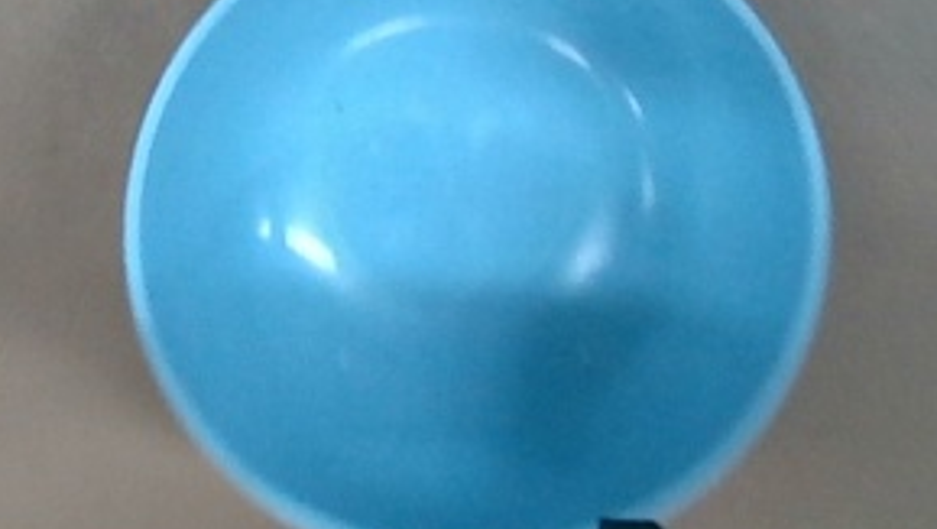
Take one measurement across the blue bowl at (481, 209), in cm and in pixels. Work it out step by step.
True size ≈ 13.7 cm
Edge pixels: (161, 385), (790, 70)
Size in pixels = √((790 - 161)² + (385 - 70)²) = 703 px
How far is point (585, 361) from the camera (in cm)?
28.2
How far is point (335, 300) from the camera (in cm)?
28.5
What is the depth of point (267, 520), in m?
0.307
